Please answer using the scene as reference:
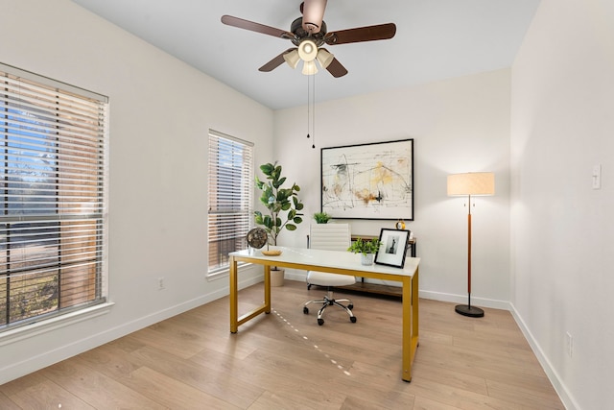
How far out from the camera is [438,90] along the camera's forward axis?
356cm

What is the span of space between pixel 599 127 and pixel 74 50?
3541mm

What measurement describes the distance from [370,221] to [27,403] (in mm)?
3630

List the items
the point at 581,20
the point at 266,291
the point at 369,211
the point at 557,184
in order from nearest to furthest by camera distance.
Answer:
the point at 581,20
the point at 557,184
the point at 266,291
the point at 369,211

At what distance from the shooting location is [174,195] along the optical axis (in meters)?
3.06

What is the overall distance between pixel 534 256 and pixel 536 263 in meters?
0.07

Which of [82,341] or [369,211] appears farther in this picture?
[369,211]

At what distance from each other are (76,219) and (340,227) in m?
2.61

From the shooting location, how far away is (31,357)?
78.2 inches

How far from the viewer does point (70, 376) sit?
195cm

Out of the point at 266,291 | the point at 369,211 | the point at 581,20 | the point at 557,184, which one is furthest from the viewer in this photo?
the point at 369,211

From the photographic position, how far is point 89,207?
7.75 feet

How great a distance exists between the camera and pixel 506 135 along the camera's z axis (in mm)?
3252

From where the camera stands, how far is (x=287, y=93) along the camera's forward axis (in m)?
4.02

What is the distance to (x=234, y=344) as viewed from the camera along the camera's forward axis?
2416 mm

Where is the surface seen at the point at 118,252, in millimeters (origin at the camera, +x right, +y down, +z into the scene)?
(-1728, 431, 2525)

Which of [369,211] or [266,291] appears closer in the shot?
[266,291]

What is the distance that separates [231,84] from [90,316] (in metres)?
3.01

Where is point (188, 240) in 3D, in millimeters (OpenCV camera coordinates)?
(-1396, 418, 3246)

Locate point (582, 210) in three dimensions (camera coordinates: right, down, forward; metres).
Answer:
(1.53, 0.03, 1.53)

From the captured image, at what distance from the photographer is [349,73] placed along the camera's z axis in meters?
3.37

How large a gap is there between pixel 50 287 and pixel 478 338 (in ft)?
11.9

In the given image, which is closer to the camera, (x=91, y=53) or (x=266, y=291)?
(x=91, y=53)
